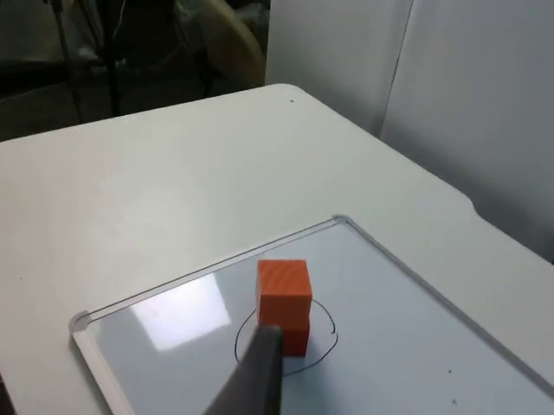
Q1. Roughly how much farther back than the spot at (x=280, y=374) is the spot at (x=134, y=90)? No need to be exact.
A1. 2593 millimetres

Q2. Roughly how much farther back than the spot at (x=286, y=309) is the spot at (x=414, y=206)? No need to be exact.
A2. 312 millimetres

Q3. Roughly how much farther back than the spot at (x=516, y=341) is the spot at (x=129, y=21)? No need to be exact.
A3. 2045 millimetres

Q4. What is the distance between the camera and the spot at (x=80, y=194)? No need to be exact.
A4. 755 millimetres

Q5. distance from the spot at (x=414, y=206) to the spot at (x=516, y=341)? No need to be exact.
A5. 267 millimetres

